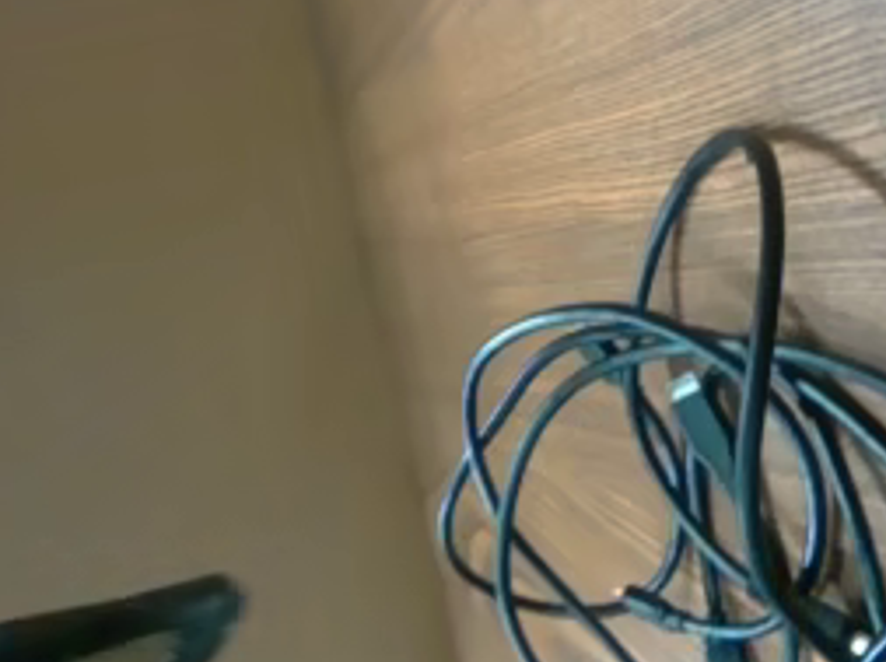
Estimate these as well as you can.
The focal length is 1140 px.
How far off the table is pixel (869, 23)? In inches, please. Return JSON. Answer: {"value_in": 0.0}
